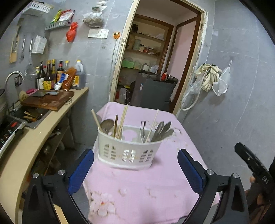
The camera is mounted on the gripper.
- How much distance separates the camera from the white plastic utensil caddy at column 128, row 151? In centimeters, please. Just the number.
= 27.9
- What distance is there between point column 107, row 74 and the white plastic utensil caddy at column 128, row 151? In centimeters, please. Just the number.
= 77.4
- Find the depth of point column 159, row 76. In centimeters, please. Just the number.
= 164.5
